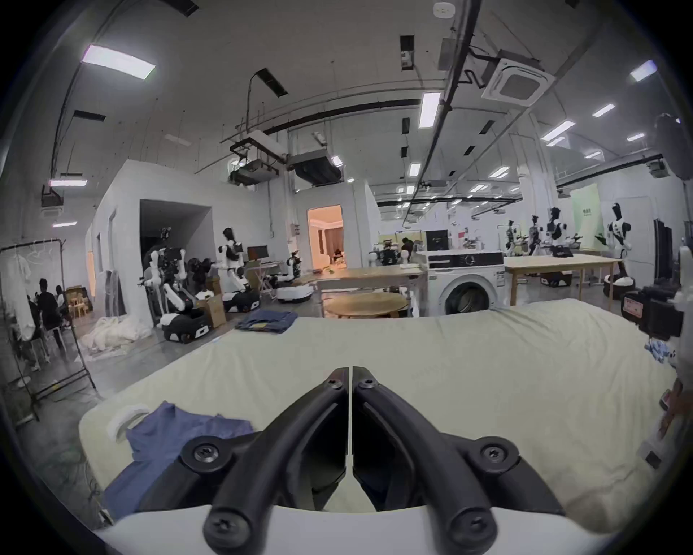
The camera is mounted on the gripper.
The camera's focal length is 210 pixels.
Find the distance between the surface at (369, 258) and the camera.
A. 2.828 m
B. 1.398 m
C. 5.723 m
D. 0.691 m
A
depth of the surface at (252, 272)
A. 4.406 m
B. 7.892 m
A
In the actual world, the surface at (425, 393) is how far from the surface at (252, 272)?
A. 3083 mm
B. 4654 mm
B
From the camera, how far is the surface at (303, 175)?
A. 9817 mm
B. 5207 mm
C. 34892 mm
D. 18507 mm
B
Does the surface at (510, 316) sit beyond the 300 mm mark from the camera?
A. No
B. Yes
B
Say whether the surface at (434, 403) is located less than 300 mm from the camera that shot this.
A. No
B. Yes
A
